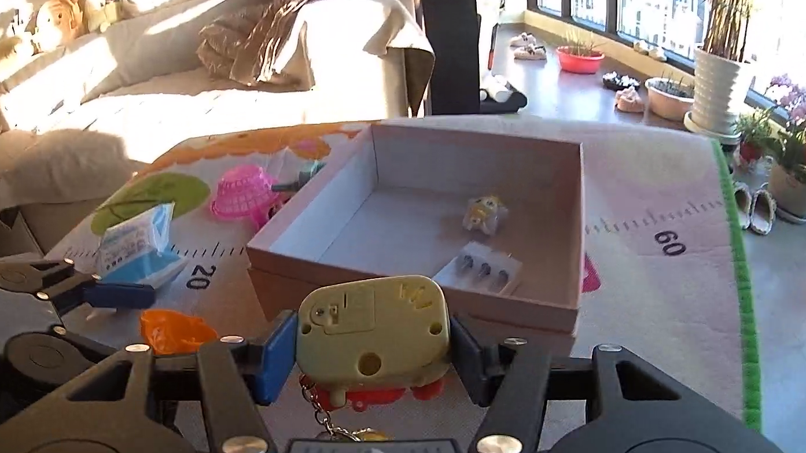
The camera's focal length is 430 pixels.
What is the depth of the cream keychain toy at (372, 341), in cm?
12.0
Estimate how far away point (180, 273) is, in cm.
35.4
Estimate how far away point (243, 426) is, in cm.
6.2
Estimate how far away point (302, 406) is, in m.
0.234
